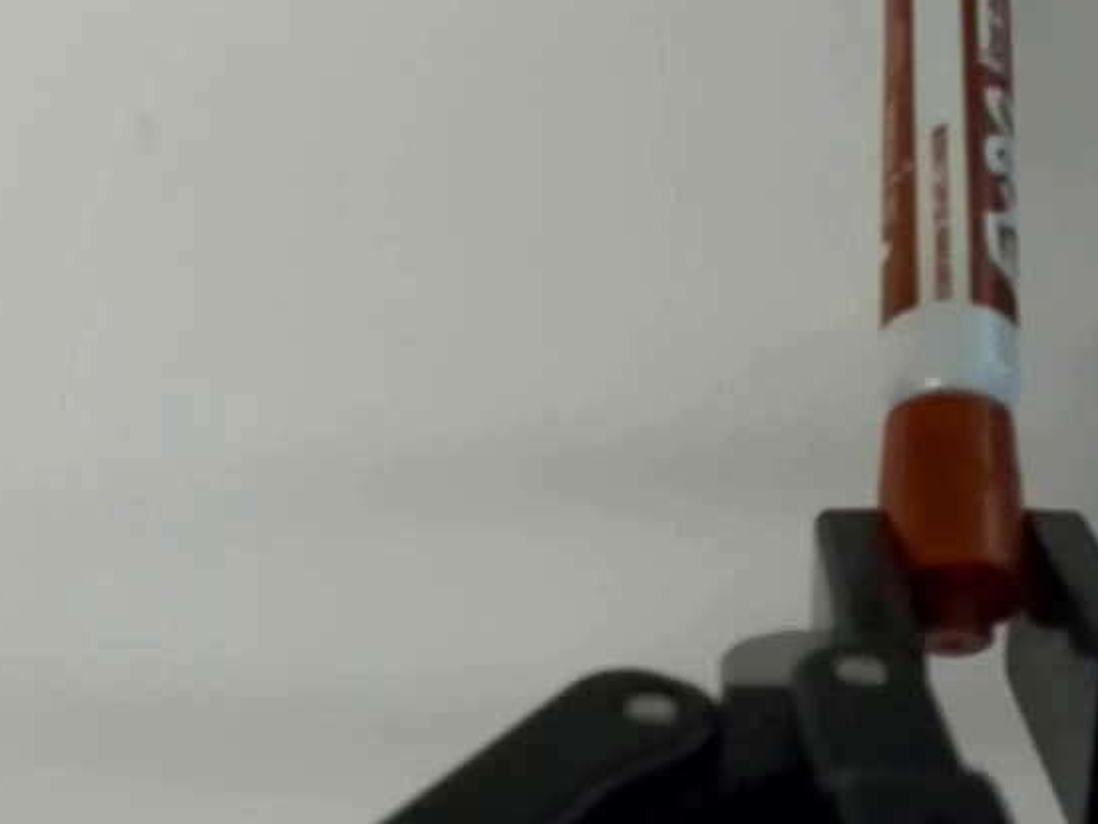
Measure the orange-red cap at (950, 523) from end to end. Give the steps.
Actual size ≈ 3.0 cm
Edge pixels: (950, 393), (950, 653)
Apparent size = 653 - 393 = 260 px
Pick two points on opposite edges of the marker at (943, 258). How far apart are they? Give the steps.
Actual size ≈ 1.6 cm
Edge pixels: (884, 258), (1015, 258)
Apparent size = 1015 - 884 = 131 px
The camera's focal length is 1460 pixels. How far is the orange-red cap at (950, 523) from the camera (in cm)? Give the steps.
Depth = focal length × actual size / apparent size = 1460 × 3.0 / 260 = 16.8 cm
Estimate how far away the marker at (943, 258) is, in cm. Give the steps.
Depth = focal length × actual size / apparent size = 1460 × 1.6 / 131 = 17.8 cm
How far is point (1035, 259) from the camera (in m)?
0.29
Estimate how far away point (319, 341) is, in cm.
30.1
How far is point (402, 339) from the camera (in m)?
0.30
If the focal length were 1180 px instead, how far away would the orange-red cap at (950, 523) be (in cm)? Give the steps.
Depth = focal length × actual size / apparent size = 1180 × 3.0 / 260 = 13.6 cm
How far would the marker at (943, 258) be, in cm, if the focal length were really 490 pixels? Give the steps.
Depth = focal length × actual size / apparent size = 490 × 1.6 / 131 = 6.0 cm
